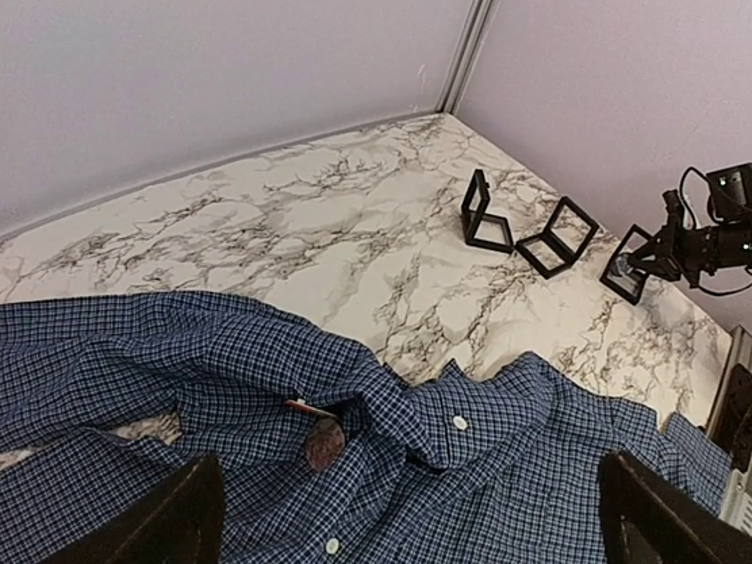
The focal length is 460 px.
Q: lateral offset of the mauve mottled disc from the end effector's fingertips.
A) 64 millimetres to the left B) 64 millimetres to the right
A

To aim at the garment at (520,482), where should the TCP go, across and up or down?
A) 102 millimetres to the left, then 262 millimetres up B) 102 millimetres to the left, then 262 millimetres down C) 102 millimetres to the right, then 262 millimetres up D) 102 millimetres to the right, then 262 millimetres down
D

Would the mauve mottled disc remain out ahead of the end effector after it moves 99 millimetres forward?
A) No B) Yes
B

What forward advance puts the fingertips level with the garment?
A) 383 millimetres B) 186 millimetres
B

